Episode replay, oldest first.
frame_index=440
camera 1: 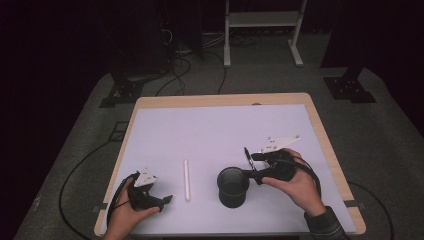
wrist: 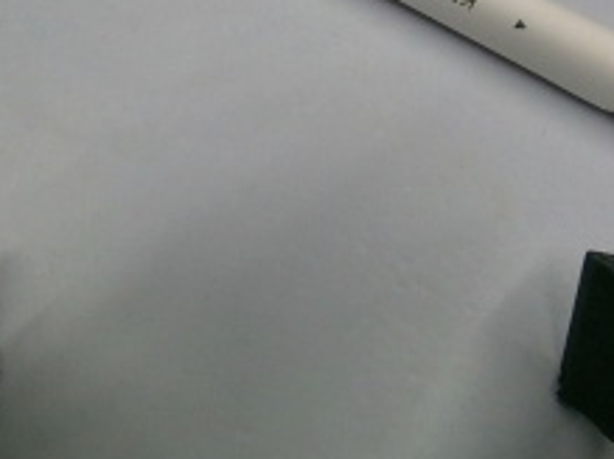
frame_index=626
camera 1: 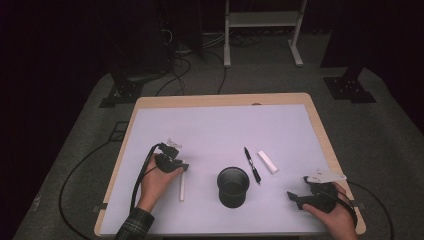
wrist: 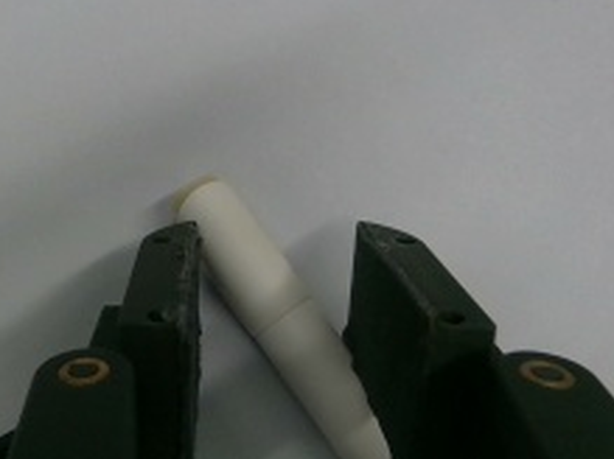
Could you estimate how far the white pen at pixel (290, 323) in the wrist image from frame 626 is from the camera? 0.092m
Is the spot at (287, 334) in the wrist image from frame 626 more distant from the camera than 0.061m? yep
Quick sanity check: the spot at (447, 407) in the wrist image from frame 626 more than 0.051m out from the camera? yep
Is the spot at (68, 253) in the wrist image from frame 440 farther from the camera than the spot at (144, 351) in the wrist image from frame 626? yep
